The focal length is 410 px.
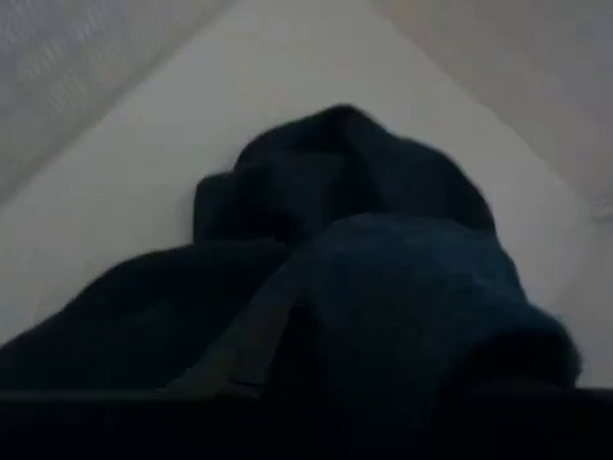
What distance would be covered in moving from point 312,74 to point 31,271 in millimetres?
183

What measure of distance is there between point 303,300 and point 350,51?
0.203 m

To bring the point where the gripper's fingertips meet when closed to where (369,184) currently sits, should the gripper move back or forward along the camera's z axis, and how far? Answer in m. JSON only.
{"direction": "forward", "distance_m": 0.053}

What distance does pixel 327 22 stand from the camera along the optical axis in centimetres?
25.2

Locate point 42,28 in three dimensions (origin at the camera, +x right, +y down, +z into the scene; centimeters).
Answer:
(-10.1, -7.7, 15.4)

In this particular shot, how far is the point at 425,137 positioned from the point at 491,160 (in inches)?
1.74

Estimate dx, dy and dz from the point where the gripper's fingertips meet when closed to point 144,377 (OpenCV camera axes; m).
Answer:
(-0.059, 0.028, 0.023)

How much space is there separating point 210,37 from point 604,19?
196 mm

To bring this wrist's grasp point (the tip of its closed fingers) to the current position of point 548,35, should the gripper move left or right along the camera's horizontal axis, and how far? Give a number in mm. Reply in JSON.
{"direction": "right", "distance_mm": 116}

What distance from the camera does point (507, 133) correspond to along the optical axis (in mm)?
264

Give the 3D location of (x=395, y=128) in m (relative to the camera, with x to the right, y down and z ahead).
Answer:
(0.052, -0.060, 0.248)

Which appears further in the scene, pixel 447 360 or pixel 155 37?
pixel 155 37

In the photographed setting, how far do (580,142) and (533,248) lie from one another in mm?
66

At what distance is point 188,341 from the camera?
0.140 meters

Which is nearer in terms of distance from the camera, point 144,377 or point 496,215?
point 144,377

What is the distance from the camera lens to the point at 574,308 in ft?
0.777

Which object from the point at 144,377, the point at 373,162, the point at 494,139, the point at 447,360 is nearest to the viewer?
the point at 447,360

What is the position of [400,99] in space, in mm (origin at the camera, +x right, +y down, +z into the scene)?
(56, -79, 253)

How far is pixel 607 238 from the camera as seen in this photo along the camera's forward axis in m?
0.251

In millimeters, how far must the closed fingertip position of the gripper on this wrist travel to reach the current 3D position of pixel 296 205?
62

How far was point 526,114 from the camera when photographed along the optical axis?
0.251 m

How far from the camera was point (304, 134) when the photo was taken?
0.189 m

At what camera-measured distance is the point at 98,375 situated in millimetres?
134

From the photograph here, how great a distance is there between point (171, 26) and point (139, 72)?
0.096 ft

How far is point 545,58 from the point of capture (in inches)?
8.69

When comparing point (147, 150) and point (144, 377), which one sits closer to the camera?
point (144, 377)

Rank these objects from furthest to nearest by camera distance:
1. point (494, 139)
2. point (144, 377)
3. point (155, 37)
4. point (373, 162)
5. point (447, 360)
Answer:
point (494, 139) → point (155, 37) → point (373, 162) → point (144, 377) → point (447, 360)
